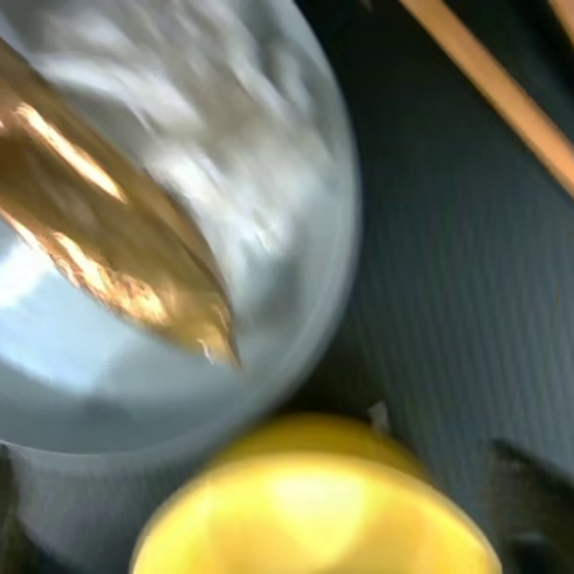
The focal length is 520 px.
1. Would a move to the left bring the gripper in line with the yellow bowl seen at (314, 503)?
no
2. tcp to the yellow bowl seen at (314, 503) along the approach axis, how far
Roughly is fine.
The yellow bowl seen at (314, 503): 8 centimetres.
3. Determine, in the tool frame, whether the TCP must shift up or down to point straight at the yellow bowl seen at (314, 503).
Move the gripper down.
